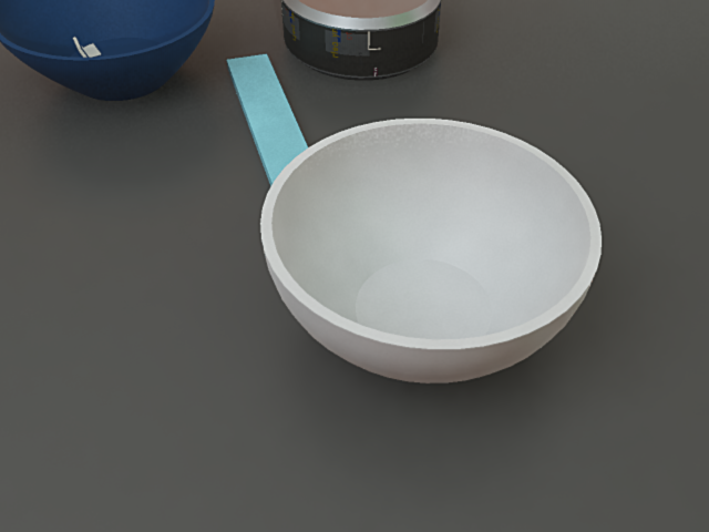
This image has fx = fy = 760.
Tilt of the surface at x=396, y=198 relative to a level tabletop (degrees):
53°
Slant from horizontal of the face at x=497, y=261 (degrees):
43°
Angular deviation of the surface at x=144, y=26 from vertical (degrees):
41°
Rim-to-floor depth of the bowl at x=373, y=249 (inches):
1.8 inches
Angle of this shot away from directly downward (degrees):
44°
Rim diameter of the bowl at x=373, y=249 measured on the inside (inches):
4.1 inches
